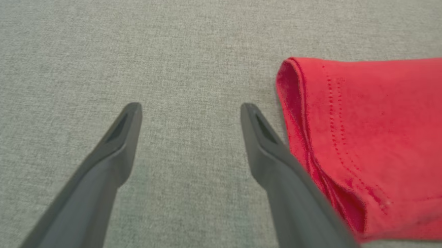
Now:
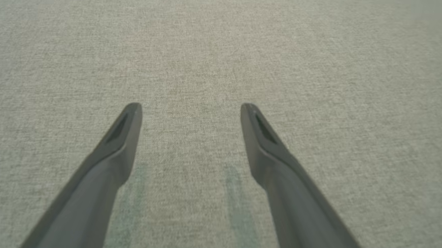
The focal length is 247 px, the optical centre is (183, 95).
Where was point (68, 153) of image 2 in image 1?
[243, 32]
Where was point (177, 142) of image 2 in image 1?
[320, 36]
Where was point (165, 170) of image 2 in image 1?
[314, 48]
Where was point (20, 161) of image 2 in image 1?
[212, 32]
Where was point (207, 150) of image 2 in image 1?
[343, 42]
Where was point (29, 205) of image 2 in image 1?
[225, 53]
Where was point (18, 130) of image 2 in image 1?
[205, 17]
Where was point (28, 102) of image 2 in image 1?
[206, 3]
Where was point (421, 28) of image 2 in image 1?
out of view
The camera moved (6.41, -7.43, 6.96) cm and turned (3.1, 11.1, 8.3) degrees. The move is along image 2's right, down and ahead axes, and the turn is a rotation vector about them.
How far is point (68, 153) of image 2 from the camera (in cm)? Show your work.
Match in image 1: (243, 32)
Lens distortion: small
Without the rotation = (243, 32) rotated by (-3.1, -11.1, -8.3) degrees = (185, 43)
Parallax in x = 185 − 68 = 117 px
Pixels from centre = 185 − 183 = 2 px
Depth = (focal length × move right − pixels from centre × move ahead) ÷ parallax = (247 × 6.41 − 2 × 6.96) ÷ 117 = (1583.27 − 13.92) ÷ 117 = 1569.35 ÷ 117 = 13.4 cm
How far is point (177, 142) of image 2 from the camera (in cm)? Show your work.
Match in image 1: (320, 36)
Lens distortion: small
Without the rotation = (320, 36) rotated by (-3.1, -11.1, -8.3) degrees = (254, 40)
Parallax in y = 40 − 142 = -102 px
Pixels from centre = 40 − 95 = -55 px
Depth = (focal length × move down − pixels from centre × move ahead) ÷ parallax = (247 × (-7.43) − (-55) × 6.96) ÷ (-102) = (-1835.21 − (-382.8)) ÷ (-102) = -1452.41 ÷ (-102) = 14.2 cm
